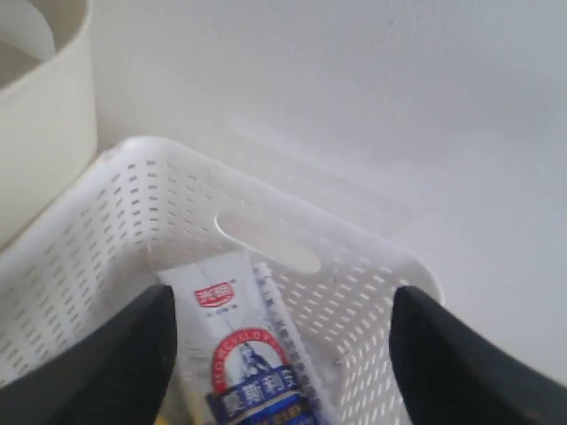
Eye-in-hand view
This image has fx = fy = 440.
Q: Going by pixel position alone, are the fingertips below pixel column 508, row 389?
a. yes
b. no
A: b.
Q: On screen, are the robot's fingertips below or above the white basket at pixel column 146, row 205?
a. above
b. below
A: b.
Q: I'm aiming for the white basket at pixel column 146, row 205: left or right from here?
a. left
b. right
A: a.
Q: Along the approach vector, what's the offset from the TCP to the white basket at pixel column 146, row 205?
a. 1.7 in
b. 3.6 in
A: b.
